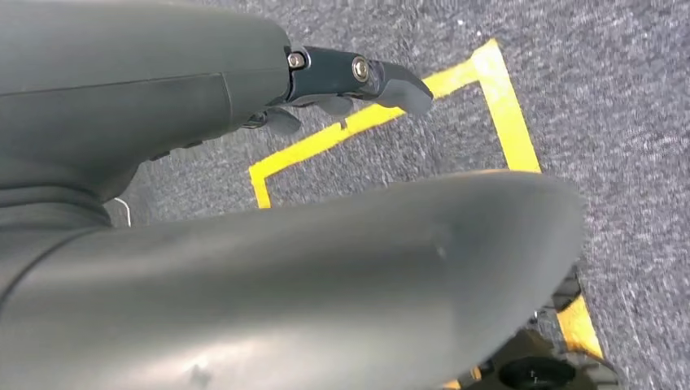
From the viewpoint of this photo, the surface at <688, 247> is 21.5 cm away.
